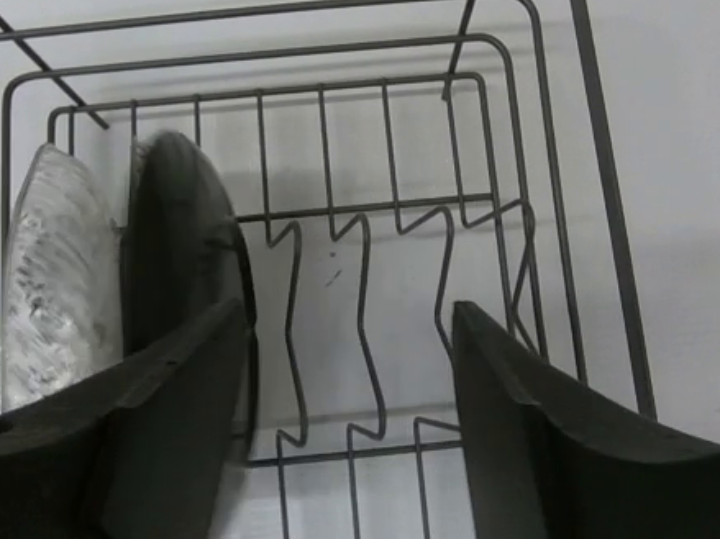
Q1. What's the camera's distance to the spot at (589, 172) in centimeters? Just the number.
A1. 31.7

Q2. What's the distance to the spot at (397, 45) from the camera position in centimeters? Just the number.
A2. 29.4

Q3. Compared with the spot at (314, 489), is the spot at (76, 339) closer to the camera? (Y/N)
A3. Y.

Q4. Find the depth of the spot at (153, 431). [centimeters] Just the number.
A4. 9.4

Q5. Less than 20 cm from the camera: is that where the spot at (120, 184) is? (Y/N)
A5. N.

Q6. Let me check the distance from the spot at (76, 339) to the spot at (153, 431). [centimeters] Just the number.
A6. 9.9

